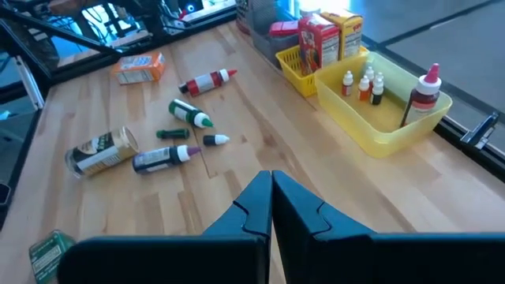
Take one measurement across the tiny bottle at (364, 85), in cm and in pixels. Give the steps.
Real span ≈ 4.3 cm
Opposite edges: (364, 76), (364, 100)
Span in pixels = 100 - 76 = 24 px
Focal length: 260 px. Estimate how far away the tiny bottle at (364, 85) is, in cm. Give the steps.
Distance = focal length * real span / span in pixels = 260 * 4.3 / 24 = 46.6 cm
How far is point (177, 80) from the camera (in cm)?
65.2
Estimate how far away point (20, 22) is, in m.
0.649
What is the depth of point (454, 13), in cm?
211.4
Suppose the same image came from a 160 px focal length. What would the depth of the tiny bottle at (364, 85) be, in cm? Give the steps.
Distance = focal length * real span / span in pixels = 160 * 4.3 / 24 = 28.7 cm
